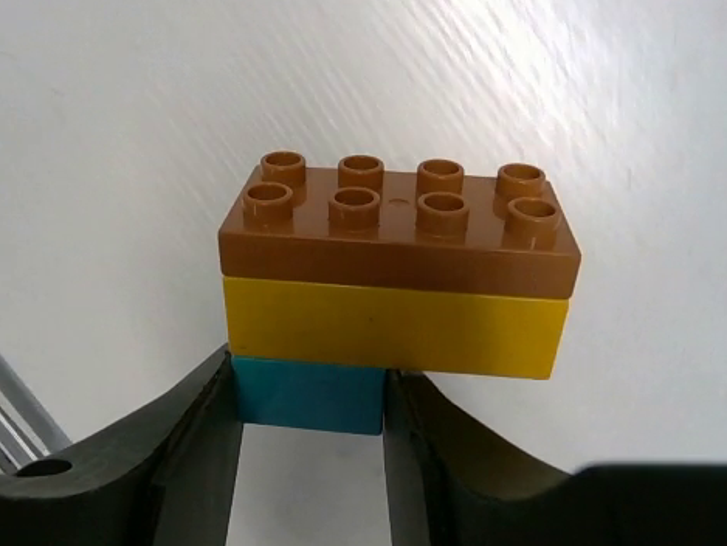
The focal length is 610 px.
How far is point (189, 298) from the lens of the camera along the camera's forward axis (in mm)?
244

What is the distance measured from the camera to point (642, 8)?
0.208 metres

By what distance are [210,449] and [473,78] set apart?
165 millimetres

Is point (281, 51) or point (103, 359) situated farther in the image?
point (103, 359)

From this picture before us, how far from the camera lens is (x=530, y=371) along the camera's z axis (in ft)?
0.394

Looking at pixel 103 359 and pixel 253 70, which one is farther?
pixel 103 359

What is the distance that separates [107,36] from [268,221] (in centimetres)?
16.5

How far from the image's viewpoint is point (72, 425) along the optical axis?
26.1 cm

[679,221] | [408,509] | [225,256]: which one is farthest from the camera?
[679,221]

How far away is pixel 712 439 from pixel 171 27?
10.06 inches

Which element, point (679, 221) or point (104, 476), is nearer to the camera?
point (104, 476)

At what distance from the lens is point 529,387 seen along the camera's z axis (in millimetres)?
234

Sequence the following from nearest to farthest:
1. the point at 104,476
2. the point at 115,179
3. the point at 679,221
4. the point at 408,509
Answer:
the point at 104,476 < the point at 408,509 < the point at 679,221 < the point at 115,179

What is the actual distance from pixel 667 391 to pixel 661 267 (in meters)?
0.047

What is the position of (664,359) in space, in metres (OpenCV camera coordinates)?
(0.111, 0.032, 0.227)

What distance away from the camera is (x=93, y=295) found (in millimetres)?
249

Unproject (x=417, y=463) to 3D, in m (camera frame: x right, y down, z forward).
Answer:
(0.007, 0.026, 0.083)

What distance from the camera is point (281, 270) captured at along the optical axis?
111 mm

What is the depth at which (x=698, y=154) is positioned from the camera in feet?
0.701

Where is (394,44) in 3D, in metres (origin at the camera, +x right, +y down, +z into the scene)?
(0.011, -0.081, 0.218)

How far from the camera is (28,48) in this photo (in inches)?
9.21

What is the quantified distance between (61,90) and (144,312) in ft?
0.307

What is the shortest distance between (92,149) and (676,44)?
0.217 meters
